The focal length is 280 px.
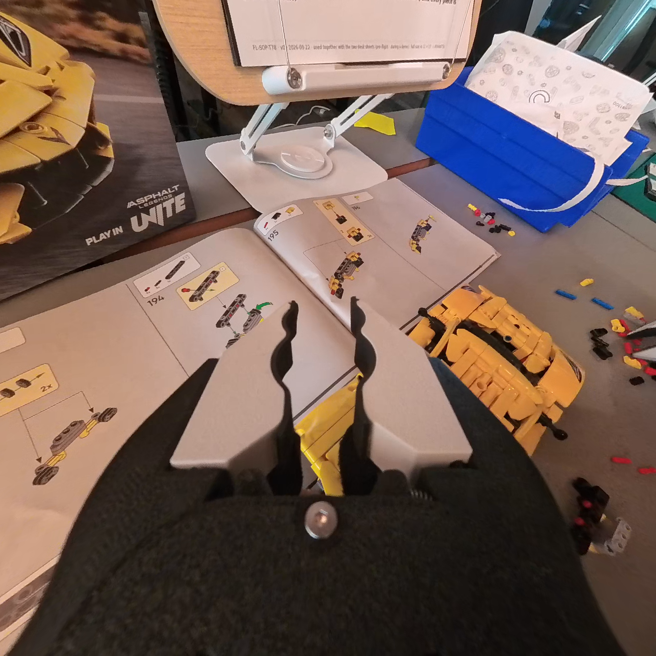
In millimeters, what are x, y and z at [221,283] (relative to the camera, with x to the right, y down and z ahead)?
(-94, -39, 244)

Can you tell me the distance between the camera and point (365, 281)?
282mm

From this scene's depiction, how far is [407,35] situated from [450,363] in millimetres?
310

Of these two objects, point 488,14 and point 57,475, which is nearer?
point 57,475

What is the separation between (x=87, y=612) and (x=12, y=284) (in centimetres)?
27.7

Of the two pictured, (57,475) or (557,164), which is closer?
(57,475)

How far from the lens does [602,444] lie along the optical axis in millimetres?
245

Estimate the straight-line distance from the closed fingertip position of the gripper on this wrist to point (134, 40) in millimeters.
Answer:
218

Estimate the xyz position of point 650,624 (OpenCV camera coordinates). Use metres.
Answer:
(0.211, 0.194, 0.181)

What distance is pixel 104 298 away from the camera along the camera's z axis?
8.95 inches

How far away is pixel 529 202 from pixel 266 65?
39.7 centimetres

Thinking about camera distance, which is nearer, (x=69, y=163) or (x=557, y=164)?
(x=69, y=163)

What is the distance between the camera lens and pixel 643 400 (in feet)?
0.920

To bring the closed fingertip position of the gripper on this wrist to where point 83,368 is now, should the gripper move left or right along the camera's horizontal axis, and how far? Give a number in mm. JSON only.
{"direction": "left", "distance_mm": 175}

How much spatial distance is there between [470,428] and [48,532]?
22.1cm

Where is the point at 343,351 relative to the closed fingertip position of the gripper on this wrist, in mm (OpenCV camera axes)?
(13, 34, 77)

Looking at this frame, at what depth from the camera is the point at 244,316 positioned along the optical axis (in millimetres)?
232

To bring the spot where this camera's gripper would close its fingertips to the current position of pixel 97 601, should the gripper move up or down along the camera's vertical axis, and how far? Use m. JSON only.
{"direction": "down", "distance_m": 0.055}

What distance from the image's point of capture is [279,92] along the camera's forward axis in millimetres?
217

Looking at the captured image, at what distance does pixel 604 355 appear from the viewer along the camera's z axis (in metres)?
0.296

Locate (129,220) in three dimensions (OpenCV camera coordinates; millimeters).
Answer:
(-177, -95, 245)

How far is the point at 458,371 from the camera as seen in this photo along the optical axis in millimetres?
178

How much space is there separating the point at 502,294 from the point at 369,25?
293mm

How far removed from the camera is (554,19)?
3.622 m

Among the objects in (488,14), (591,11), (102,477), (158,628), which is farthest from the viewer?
(591,11)

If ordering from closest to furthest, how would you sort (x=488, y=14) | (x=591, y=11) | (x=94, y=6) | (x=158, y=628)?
(x=158, y=628) < (x=94, y=6) < (x=488, y=14) < (x=591, y=11)

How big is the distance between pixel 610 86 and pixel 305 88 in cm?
50.2
